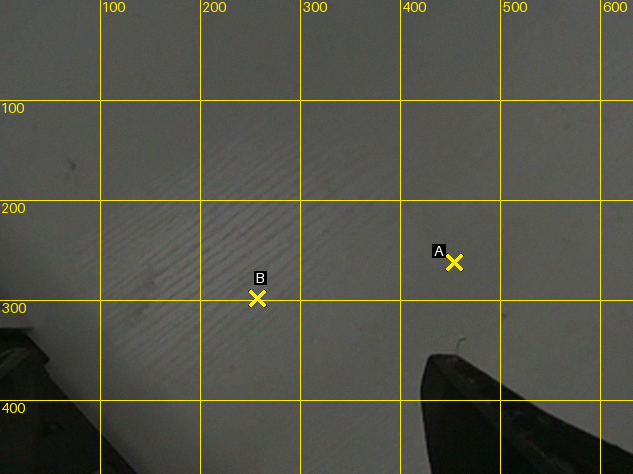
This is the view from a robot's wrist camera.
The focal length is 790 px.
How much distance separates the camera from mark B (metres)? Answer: about 0.41 m
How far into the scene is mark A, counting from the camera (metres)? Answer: about 0.40 m
